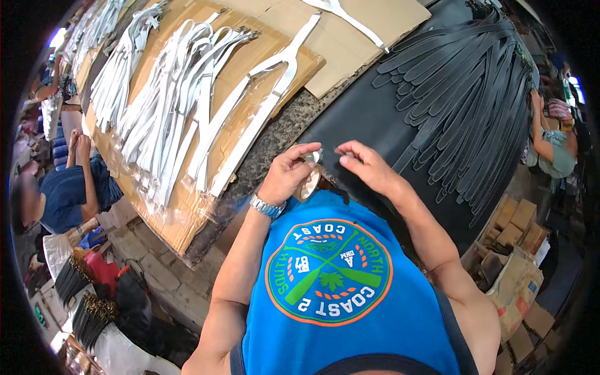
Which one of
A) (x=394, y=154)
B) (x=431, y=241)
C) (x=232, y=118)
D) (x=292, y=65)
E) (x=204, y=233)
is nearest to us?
(x=431, y=241)

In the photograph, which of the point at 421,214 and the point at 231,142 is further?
the point at 231,142

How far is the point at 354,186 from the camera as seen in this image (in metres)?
0.525

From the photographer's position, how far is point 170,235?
558 mm

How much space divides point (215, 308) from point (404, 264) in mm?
320

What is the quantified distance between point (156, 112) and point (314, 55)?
1.564ft

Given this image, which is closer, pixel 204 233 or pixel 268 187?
pixel 268 187

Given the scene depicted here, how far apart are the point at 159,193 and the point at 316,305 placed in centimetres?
58.2

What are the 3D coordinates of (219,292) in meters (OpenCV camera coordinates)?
(-0.156, 0.178, 0.299)

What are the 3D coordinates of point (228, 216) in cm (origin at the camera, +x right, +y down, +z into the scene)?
(-23.3, 6.2, 56.0)

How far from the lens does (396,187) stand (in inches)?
12.24

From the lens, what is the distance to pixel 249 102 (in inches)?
16.93

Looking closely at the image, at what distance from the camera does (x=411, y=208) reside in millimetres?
310

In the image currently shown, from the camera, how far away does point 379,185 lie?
0.323 metres

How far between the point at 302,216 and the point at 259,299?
18.2cm

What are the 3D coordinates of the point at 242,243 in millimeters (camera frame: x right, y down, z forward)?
(-111, 85, 332)

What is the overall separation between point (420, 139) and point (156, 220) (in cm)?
91.1

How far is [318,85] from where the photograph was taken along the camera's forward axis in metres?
0.428

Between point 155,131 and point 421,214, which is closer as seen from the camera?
point 421,214

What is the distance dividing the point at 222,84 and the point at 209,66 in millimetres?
70

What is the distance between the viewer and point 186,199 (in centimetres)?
51.9

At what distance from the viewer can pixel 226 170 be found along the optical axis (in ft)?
1.544

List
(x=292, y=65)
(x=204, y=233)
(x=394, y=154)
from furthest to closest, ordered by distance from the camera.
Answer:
1. (x=204, y=233)
2. (x=394, y=154)
3. (x=292, y=65)
